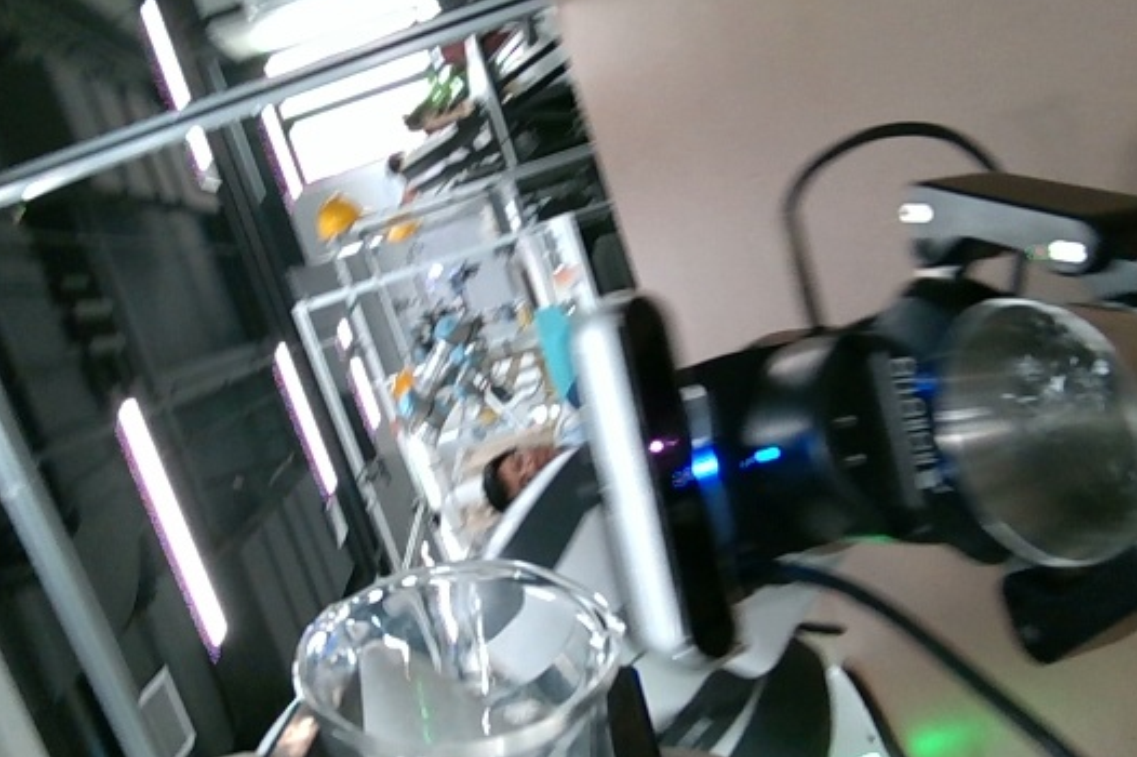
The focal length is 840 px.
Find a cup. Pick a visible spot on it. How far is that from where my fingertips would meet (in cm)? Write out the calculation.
Where the fingertips would meet: at (477, 701), depth ≈ 16.4 cm
Cup: at (452, 684), depth ≈ 15.5 cm
Forward = object depth - fingertip depth = 15.5 - 16.4 = -0.9 cm
Right of the fingertips ≈ -0.4 cm
Down from the fingertips ≈ -0.6 cm
Distance = √(forward² + right² + down²) = √((-0.9)² + (-0.4)² + (-0.6)²) = 1.2 cm
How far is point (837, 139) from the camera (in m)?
0.52
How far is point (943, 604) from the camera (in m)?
0.60
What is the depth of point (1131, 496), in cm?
16.7
